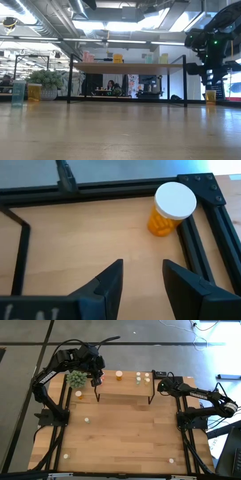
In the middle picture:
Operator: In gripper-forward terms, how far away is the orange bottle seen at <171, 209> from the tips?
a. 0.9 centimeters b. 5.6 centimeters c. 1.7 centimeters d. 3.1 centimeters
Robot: b
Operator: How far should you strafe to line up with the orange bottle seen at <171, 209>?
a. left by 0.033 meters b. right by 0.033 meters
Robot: b
